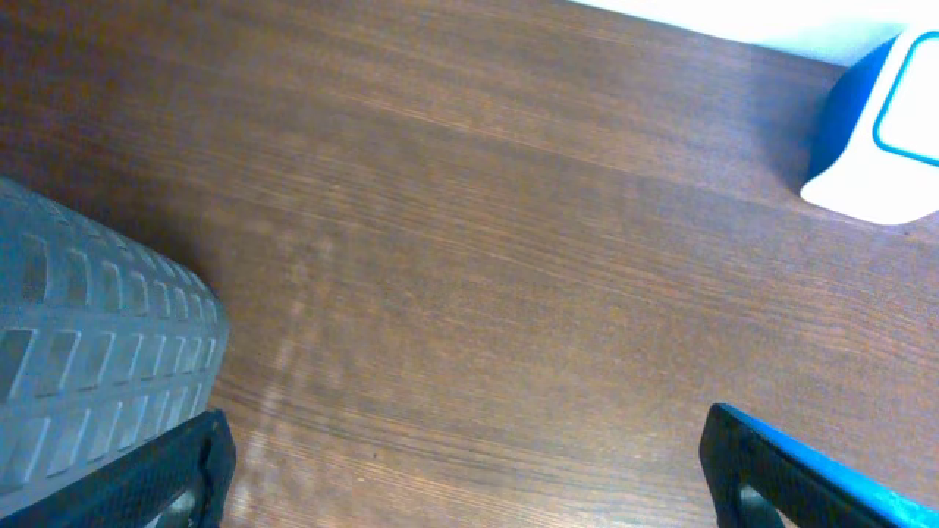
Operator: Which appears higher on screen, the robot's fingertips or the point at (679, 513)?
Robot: the robot's fingertips
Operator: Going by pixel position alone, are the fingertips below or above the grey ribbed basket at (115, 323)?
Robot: below
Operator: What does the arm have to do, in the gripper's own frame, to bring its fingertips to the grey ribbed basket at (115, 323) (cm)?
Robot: left 16.9 centimeters; down 5.1 centimeters; forward 11.8 centimeters
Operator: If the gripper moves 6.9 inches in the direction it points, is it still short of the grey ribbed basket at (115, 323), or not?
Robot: nope
